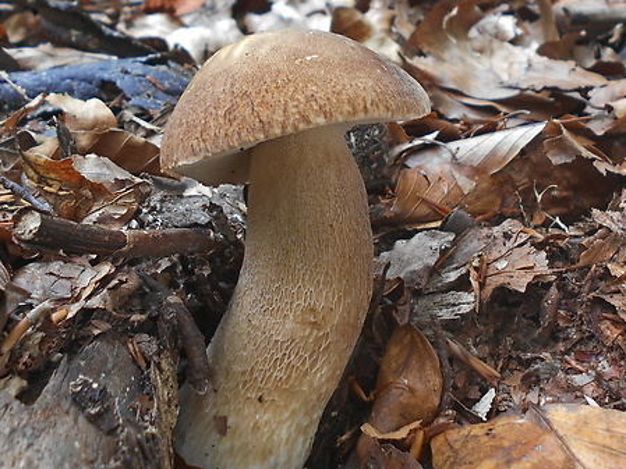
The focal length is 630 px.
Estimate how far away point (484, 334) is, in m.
0.221
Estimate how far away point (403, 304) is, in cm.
22.1
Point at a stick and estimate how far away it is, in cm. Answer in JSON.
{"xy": [108, 238], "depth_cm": 17.6}
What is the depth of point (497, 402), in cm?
19.7
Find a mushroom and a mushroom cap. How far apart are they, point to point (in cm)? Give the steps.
Mushroom: at (286, 242), depth ≈ 19.6 cm
Mushroom cap: at (280, 99), depth ≈ 15.9 cm
Difference in the image plane ≈ 3.6 cm
Depth difference = 19.6 − 15.9 = 3.7 cm
Distance = √(difference in the image plane² + depth difference²) = √(3.6² + 3.7²) = 5.2 cm
